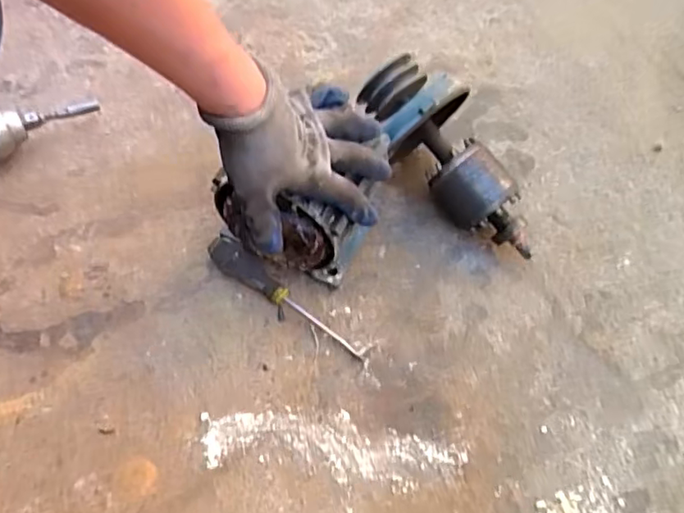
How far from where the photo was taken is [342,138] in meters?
0.49

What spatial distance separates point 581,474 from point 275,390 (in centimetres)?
28.8

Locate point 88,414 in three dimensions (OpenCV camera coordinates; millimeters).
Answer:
(-231, 144, 522)

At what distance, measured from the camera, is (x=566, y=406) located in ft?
1.76

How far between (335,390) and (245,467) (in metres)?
0.11

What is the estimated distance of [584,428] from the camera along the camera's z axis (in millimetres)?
527

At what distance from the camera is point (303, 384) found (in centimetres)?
55.1

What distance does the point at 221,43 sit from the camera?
0.37 m

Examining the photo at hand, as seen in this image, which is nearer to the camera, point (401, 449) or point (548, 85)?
point (401, 449)

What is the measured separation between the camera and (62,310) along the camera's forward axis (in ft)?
1.86

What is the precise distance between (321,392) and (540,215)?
0.31 m

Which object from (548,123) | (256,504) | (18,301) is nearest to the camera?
(256,504)

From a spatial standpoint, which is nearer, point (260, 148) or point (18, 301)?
point (260, 148)

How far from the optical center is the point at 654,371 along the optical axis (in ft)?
1.80

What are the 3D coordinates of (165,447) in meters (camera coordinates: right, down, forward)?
(-0.160, 0.173, 0.516)

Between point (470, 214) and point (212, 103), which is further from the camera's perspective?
point (470, 214)

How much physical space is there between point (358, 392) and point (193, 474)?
0.17 metres

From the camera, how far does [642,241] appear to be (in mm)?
618

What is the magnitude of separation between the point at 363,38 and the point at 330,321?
1.331 ft

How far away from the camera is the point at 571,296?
58.9 centimetres

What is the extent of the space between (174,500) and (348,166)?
325mm

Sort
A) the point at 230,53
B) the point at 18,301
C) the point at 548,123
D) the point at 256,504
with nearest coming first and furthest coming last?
the point at 230,53 < the point at 256,504 < the point at 18,301 < the point at 548,123

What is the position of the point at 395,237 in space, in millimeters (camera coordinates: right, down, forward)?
(59, -21, 627)
